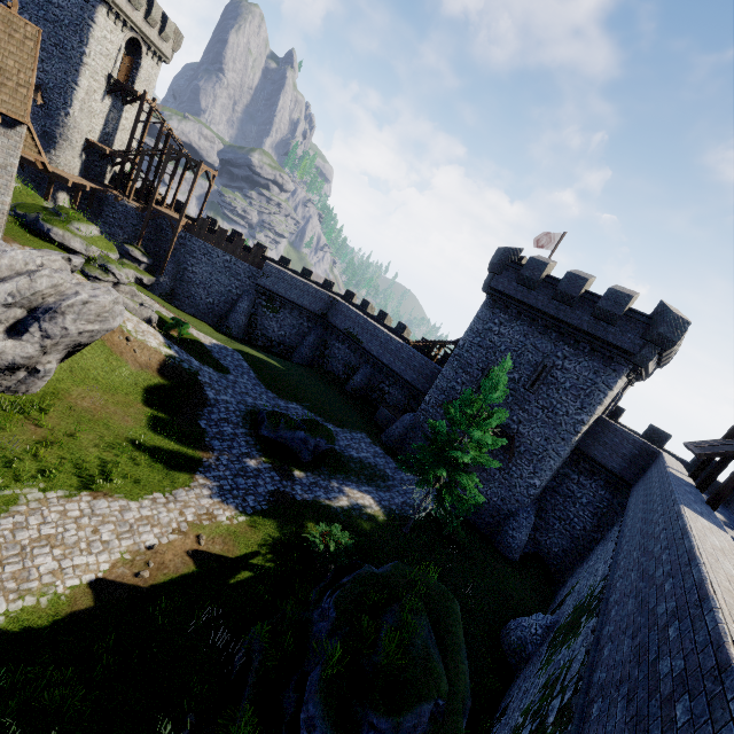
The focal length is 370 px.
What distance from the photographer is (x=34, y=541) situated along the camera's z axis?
10.7 m

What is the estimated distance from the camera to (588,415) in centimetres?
2184

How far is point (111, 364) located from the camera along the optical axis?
18.2 metres

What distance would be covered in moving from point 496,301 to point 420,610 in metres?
20.0

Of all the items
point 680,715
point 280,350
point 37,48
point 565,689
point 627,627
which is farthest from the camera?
point 280,350

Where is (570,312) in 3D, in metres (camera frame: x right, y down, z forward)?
(12.49, -3.34, 22.52)

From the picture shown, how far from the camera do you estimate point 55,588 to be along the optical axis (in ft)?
32.9

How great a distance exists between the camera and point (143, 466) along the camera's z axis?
50.3 ft

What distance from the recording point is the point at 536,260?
23562 millimetres

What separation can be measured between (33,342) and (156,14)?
38.9 m

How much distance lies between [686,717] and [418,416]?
25.6m

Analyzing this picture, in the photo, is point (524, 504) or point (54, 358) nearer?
point (54, 358)

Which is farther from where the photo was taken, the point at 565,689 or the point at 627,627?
the point at 565,689

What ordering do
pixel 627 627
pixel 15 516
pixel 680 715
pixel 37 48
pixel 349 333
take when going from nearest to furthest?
1. pixel 680 715
2. pixel 627 627
3. pixel 15 516
4. pixel 37 48
5. pixel 349 333

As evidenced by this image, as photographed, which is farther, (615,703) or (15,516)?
(15,516)

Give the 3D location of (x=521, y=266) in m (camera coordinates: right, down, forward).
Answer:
(10.37, -6.75, 24.67)

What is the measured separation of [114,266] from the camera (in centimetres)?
2186

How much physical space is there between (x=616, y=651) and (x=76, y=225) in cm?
2943

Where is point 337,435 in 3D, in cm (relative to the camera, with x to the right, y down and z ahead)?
(-209, 487, 2620)

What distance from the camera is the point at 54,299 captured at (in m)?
12.7

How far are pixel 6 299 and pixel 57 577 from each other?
8.60 metres

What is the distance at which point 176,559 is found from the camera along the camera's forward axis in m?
12.6

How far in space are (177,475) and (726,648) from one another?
671 inches
